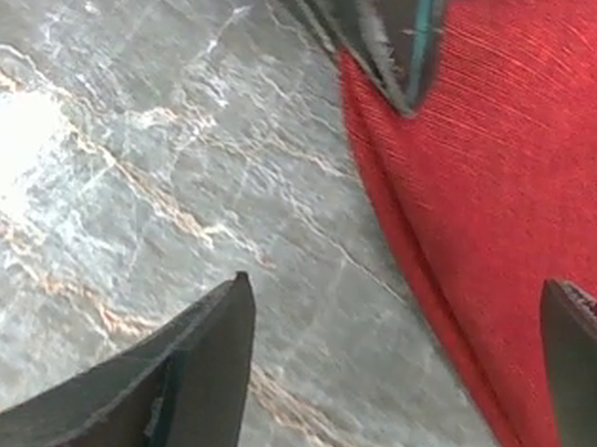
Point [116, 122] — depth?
19 cm

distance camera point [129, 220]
19 cm

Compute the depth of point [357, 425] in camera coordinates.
20 cm

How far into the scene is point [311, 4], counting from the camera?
15 cm

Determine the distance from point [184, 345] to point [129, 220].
8 cm

